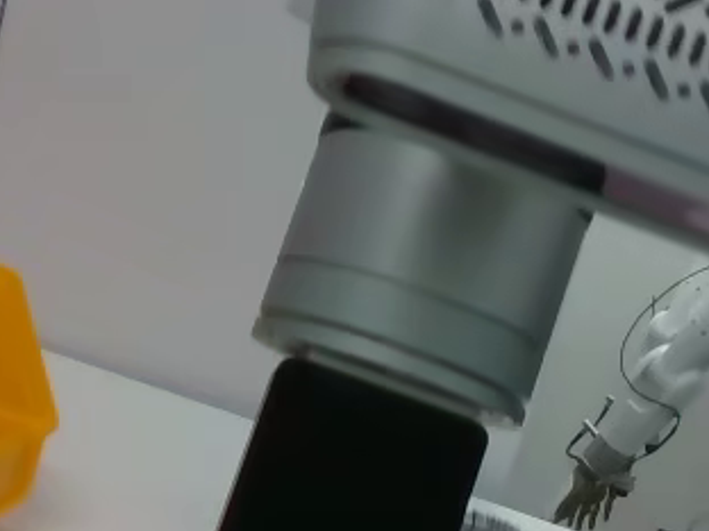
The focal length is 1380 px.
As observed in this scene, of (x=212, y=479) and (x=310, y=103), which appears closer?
(x=212, y=479)

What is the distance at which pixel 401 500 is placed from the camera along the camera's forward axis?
0.916ft

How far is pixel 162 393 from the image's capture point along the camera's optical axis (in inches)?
35.02

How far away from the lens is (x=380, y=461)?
27.9 centimetres

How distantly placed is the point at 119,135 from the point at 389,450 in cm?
64.4

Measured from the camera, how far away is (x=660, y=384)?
191.7cm

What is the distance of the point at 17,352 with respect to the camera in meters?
0.604

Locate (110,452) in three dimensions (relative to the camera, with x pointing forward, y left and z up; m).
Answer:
(0.763, 0.135, -0.104)

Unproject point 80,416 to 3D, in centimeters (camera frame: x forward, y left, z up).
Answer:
(80.8, 16.1, -8.9)

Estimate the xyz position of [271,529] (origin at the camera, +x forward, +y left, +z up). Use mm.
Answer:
(280, 17, -54)

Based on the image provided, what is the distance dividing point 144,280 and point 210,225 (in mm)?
58

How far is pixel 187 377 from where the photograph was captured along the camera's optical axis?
906 millimetres

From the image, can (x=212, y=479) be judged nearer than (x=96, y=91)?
Yes

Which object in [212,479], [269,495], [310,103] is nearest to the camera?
[269,495]

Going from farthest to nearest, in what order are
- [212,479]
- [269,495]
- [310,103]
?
[310,103], [212,479], [269,495]

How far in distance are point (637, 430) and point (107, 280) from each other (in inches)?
48.47

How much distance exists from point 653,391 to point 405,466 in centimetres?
169.9

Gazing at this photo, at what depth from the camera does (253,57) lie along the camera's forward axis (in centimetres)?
86.8

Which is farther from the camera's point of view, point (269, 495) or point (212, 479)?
point (212, 479)

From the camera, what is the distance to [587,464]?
204.6 centimetres

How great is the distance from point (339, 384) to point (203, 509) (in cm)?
45.7

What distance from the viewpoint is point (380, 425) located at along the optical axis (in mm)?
279

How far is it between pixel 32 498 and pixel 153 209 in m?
0.267
